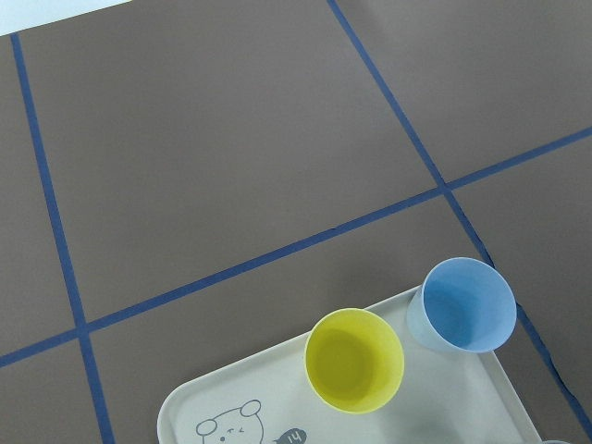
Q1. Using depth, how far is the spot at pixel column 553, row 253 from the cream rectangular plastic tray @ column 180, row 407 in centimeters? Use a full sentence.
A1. The spot at pixel column 553, row 253 and the cream rectangular plastic tray @ column 180, row 407 are 40.4cm apart.

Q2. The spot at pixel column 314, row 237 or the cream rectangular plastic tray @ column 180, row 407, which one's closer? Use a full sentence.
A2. Looking at the cream rectangular plastic tray @ column 180, row 407 and the spot at pixel column 314, row 237, what sits nearer the lens is the cream rectangular plastic tray @ column 180, row 407.

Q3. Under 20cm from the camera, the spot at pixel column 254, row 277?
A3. no

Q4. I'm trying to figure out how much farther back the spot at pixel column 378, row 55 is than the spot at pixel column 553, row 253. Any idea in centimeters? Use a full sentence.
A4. The camera's distance to the spot at pixel column 378, row 55 is greater than its distance to the spot at pixel column 553, row 253 by 9.0cm.

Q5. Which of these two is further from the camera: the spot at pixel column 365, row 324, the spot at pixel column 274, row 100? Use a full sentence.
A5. Of the spot at pixel column 365, row 324 and the spot at pixel column 274, row 100, the one sitting further away is the spot at pixel column 274, row 100.

